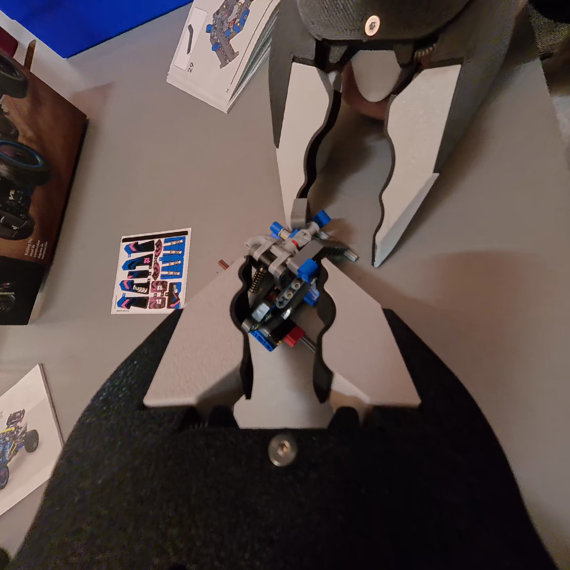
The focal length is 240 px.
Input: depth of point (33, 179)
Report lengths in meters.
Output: 0.250 meters
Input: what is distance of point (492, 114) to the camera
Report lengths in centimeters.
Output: 16.3 centimeters
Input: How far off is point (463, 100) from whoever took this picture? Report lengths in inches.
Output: 4.0 inches
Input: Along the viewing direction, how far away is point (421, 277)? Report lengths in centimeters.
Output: 15.9 centimeters
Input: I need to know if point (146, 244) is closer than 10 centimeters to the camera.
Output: no
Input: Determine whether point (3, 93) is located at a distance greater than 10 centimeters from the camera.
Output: yes
